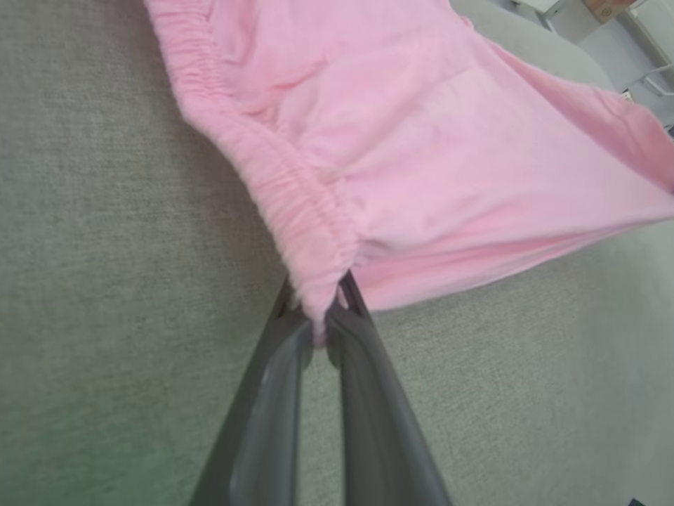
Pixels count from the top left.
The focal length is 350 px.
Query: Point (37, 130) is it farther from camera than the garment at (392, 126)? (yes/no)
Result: No
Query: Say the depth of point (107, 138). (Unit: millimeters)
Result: That's 106 millimeters.
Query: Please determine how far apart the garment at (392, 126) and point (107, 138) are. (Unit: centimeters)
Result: I get 12.8 centimeters.
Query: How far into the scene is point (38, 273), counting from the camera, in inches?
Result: The camera is 3.5 inches from point (38, 273).
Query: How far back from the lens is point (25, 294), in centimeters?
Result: Looks like 8.6 centimeters.
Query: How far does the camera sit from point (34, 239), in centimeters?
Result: Somewhere near 9.0 centimeters.
